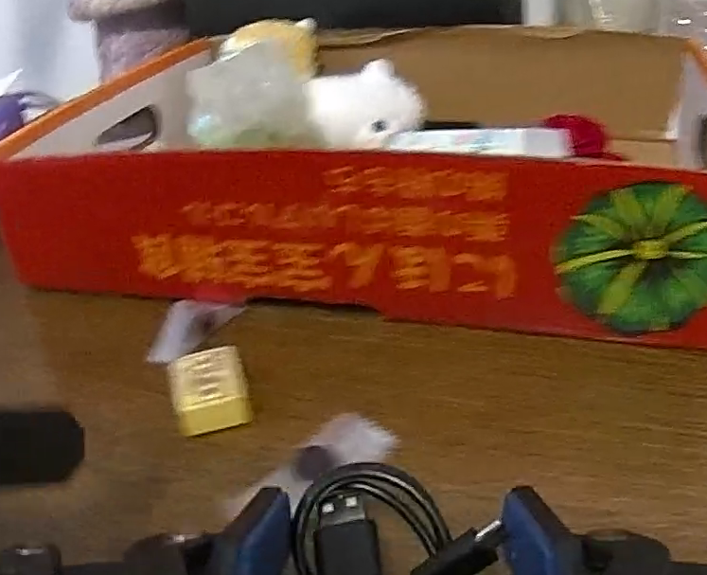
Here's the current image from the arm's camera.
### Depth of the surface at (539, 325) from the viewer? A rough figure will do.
Looks like 0.25 m.

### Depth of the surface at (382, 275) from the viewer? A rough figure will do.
Looks like 0.26 m.

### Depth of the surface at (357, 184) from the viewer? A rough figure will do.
Looks like 0.24 m.

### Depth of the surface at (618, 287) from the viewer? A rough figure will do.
Looks like 0.23 m.

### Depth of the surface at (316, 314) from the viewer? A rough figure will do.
Looks like 0.28 m.

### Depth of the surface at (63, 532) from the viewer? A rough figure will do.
Looks like 0.20 m.

